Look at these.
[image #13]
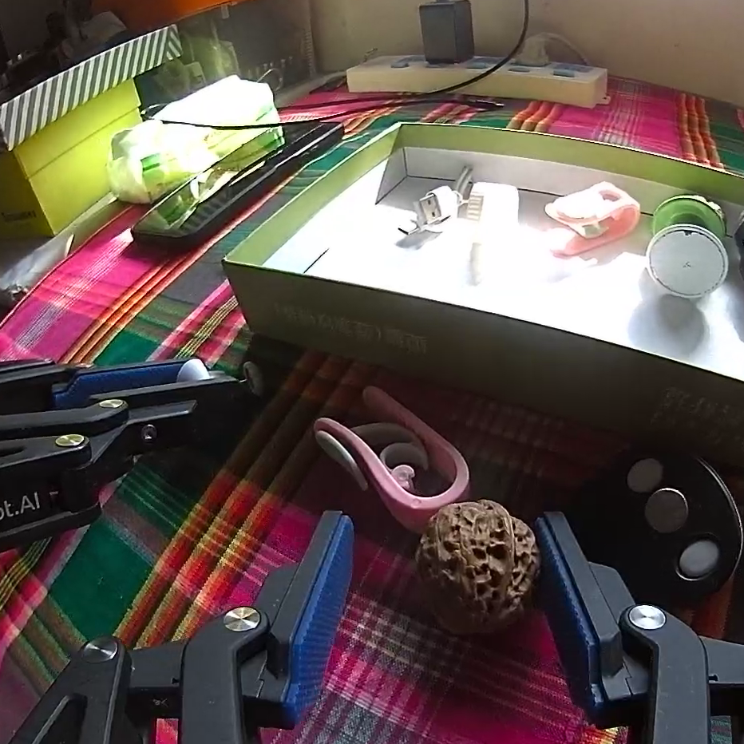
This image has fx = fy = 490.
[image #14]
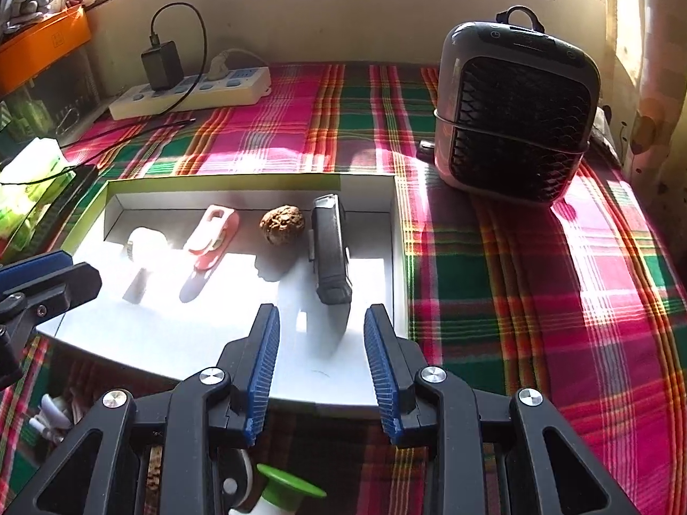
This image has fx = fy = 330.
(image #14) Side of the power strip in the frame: left.
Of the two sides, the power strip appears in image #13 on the right.
